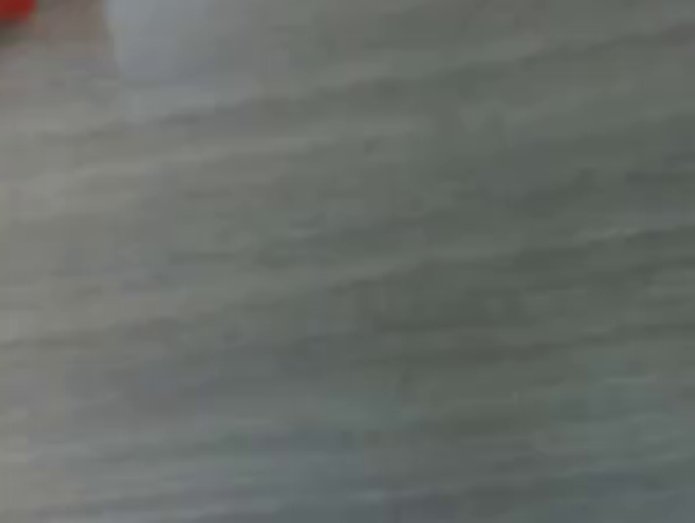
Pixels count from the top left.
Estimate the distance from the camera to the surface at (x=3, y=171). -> 18.5 centimeters
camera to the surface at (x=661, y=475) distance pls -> 17.7 centimeters
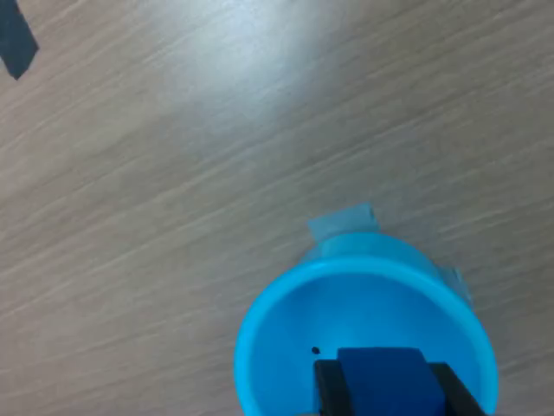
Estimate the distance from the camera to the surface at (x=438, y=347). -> 24.4 centimeters
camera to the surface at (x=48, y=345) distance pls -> 32.1 centimeters
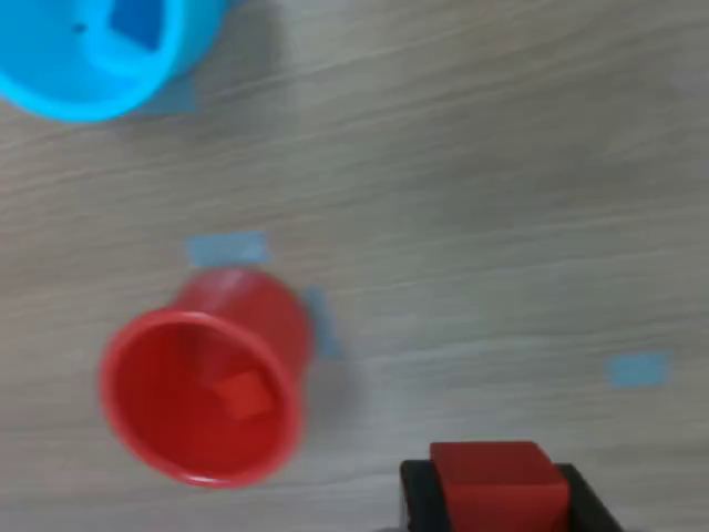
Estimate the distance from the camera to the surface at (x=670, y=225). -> 32.3 centimeters
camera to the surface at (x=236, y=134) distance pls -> 33.6 centimeters
